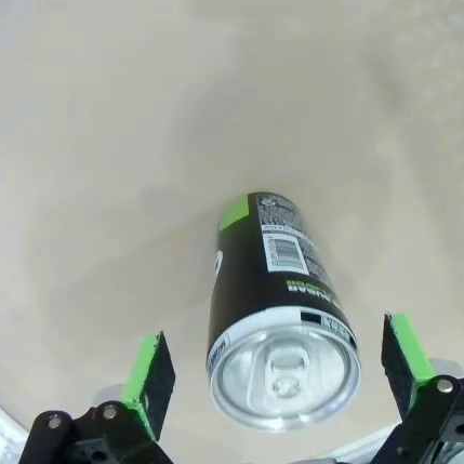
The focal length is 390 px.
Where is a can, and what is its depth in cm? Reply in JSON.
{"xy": [282, 353], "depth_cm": 12.3}
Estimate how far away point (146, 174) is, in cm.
23.4
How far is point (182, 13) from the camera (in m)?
0.200
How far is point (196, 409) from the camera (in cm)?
31.2
